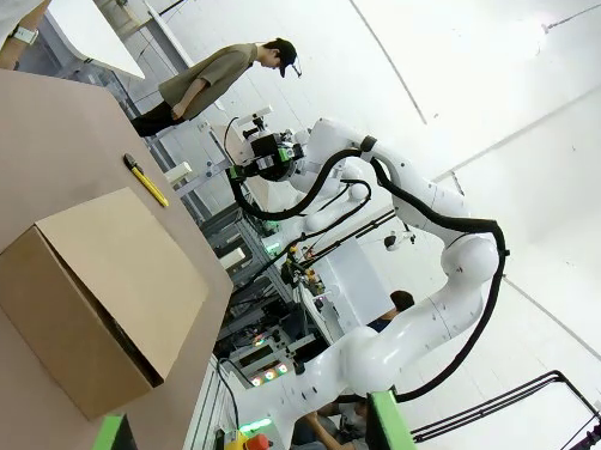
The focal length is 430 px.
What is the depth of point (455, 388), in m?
2.960
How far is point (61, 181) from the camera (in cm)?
56.7
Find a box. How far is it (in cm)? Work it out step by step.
Pixel: (95, 285)
Edges: (45, 218), (166, 379)
Size in the image = √((166 - 45)² + (379 - 218)²) = 201 px
Actual size ≈ 18.3 cm
Distance from the camera = focal length × actual size / size in the image = 430 × 18.3 / 201 = 39.1 cm
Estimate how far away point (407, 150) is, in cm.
372.2
